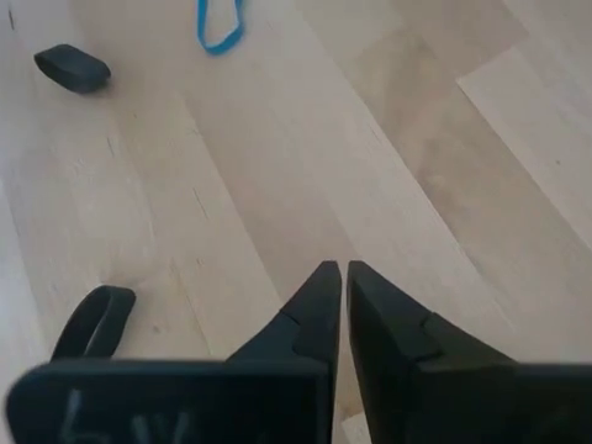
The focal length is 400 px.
Given the spot at pixel [283, 371] and the spot at pixel [490, 254], the farther one from the lens is the spot at pixel [490, 254].
Measured from the camera, the spot at pixel [0, 116] is 296 millimetres away.
The z-distance from the camera to the spot at pixel [225, 109] is 249 millimetres.
The spot at pixel [490, 254] and the spot at pixel [283, 371] sit about 182 millimetres from each other.
By my estimate, the spot at pixel [173, 79] is 265 millimetres from the camera.
The distance from the camera to the spot at pixel [28, 334] is 244 millimetres.
